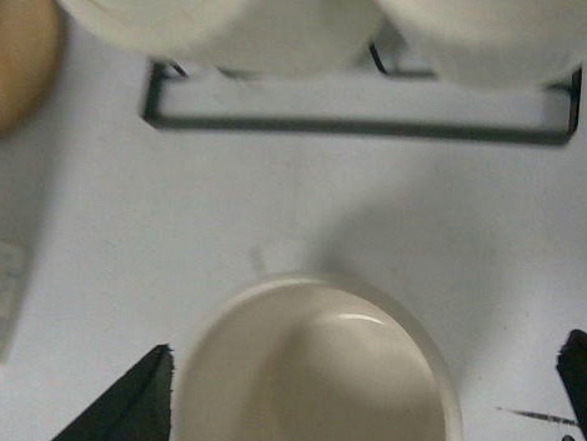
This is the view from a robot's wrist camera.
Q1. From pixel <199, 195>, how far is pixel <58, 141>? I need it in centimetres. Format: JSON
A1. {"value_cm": 11}

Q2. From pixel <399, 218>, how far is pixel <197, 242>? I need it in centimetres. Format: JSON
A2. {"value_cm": 11}

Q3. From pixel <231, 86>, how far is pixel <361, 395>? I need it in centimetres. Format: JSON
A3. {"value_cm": 18}

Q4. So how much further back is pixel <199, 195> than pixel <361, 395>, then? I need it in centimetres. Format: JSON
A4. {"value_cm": 5}

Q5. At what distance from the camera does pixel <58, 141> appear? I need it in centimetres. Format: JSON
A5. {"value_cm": 31}

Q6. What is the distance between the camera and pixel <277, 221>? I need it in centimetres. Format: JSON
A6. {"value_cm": 26}

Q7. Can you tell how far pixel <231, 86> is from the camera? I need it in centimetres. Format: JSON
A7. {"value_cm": 28}

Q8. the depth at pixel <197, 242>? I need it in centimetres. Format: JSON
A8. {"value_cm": 27}

